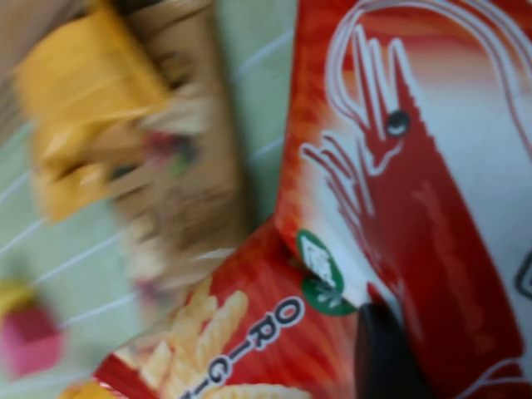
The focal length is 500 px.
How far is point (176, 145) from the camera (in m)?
0.249
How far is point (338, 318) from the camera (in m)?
0.122
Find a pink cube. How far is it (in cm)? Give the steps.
Pixel: (30, 336)
Opposite edges: (21, 309), (38, 370)
Apparent span = √((38 - 21)² + (370 - 309)²) = 63 px
Physical span ≈ 5.0 cm
Distance from the camera = focal length · physical span / apparent span = 500 · 5.0 / 63 = 39.7 cm
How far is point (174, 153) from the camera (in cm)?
24.9
